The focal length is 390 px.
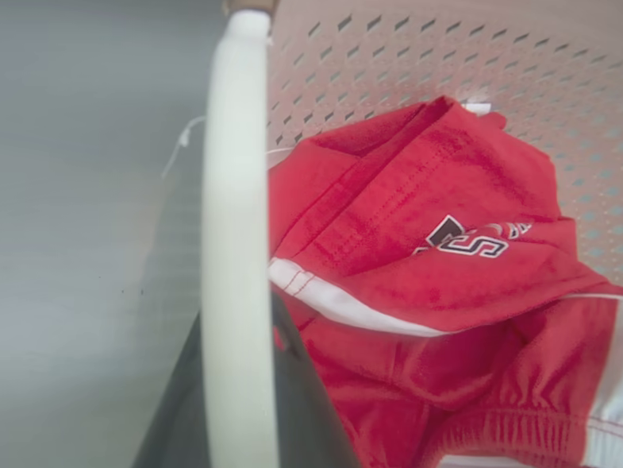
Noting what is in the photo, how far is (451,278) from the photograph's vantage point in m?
0.174

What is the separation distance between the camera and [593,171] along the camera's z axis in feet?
0.850

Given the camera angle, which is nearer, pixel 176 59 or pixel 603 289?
pixel 603 289

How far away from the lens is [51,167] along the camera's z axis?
0.670 feet

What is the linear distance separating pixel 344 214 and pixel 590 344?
0.107m

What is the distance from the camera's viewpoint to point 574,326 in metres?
0.162

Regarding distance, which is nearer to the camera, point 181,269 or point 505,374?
point 505,374

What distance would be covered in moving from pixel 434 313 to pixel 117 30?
0.793ft

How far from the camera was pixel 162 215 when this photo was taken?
22.4 centimetres

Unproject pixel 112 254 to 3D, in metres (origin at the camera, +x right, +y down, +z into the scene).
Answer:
(-0.114, 0.011, 0.209)

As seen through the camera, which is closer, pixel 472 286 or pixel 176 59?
pixel 472 286

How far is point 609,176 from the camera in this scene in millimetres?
259

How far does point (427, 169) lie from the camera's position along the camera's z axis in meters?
0.194

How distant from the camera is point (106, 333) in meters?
0.200

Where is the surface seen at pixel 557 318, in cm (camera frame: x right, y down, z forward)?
(9.7, 3.4, 16.5)

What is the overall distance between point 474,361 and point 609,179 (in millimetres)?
161

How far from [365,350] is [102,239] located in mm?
155

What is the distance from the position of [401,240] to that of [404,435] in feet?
0.298

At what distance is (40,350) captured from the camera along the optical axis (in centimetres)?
18.5

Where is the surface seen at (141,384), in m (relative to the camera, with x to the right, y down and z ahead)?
(-0.096, 0.086, 0.203)

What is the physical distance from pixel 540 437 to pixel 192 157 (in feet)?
0.712
